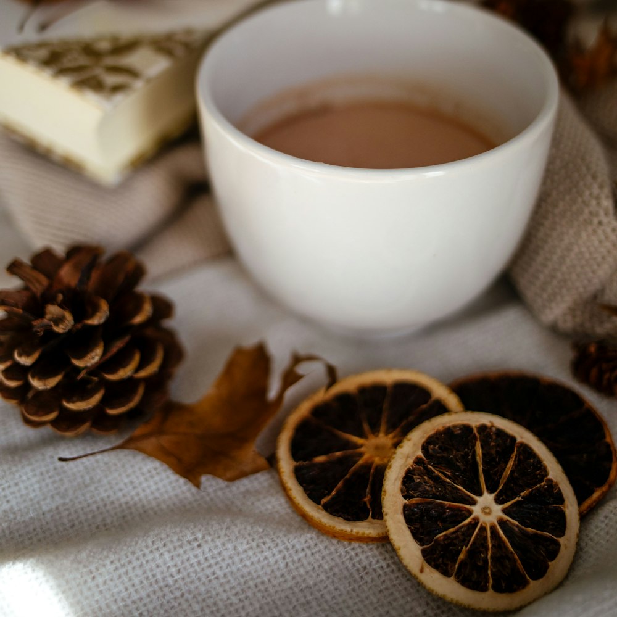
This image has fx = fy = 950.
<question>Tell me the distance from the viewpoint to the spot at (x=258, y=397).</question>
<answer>298 mm.</answer>
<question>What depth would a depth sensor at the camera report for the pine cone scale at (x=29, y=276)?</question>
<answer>285 mm.</answer>
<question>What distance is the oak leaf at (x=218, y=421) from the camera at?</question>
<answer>292 mm.</answer>
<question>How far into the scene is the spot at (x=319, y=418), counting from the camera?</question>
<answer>283 mm.</answer>
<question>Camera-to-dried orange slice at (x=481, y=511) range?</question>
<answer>254 mm.</answer>
